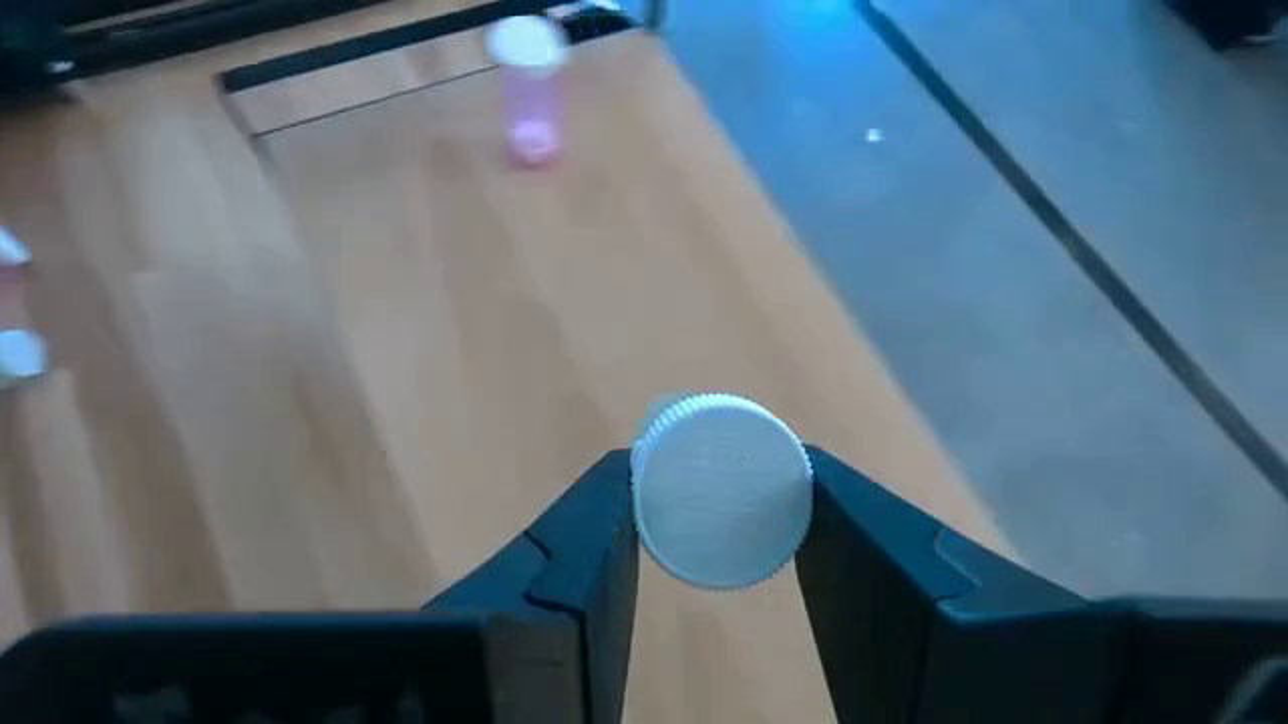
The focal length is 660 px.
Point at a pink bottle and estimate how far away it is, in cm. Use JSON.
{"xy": [526, 39], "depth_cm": 24.5}
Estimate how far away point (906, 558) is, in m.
0.068
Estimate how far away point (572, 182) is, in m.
0.291
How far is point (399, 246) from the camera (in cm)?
27.0
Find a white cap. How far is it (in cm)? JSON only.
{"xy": [721, 473], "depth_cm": 9.3}
